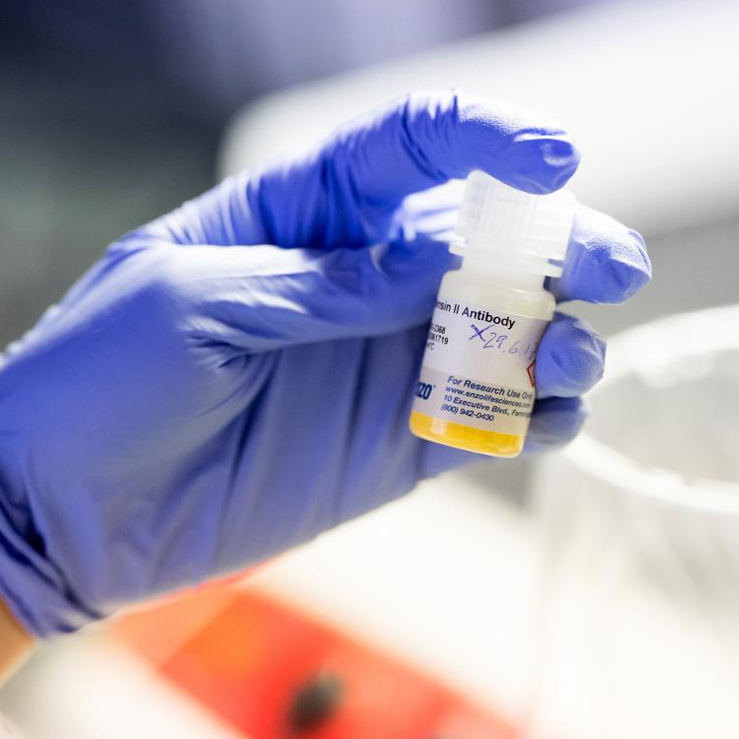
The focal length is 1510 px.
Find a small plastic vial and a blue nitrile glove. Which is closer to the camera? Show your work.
Small plastic vial: pixel (491, 318), depth: about 31.4 cm
Blue nitrile glove: pixel (248, 367), depth: about 35.3 cm
Compare the depths: 31.4 < 35.3
Answer: small plastic vial
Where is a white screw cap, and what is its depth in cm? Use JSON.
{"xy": [514, 225], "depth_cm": 31.9}
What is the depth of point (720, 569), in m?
0.322
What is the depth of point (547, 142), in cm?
31.3
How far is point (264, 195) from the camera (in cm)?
36.2
